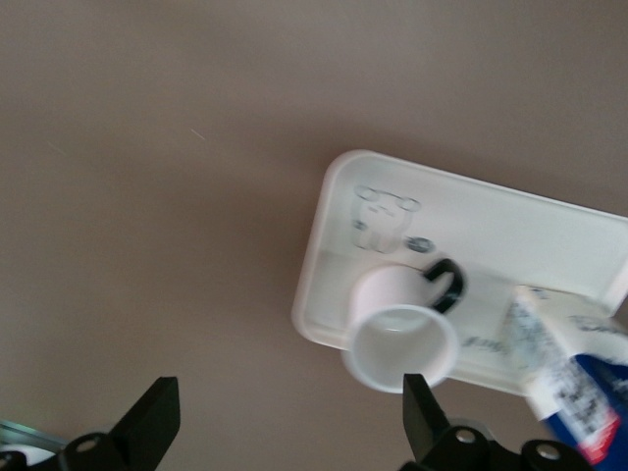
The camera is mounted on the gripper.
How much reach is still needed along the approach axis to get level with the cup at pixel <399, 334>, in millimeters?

250

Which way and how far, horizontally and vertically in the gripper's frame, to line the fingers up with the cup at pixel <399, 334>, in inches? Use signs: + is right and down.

(4.0, 2.5)

